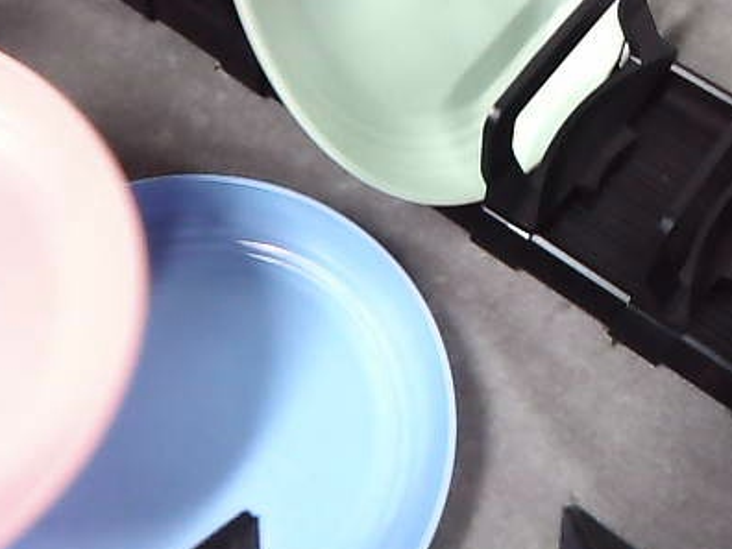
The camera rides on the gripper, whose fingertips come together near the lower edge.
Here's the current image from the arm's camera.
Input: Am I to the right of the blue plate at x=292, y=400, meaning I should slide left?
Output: Yes.
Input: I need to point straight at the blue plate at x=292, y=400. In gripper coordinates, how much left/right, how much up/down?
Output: Left by 43 mm, down by 66 mm.
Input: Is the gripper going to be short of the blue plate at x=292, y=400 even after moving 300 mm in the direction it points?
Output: No.
